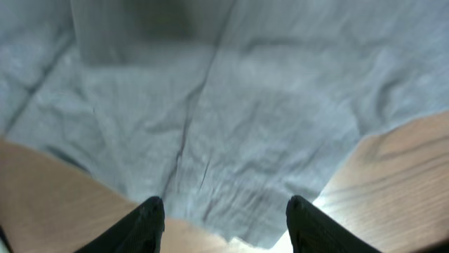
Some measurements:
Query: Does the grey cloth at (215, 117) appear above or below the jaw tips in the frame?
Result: above
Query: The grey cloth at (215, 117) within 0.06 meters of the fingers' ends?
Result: no
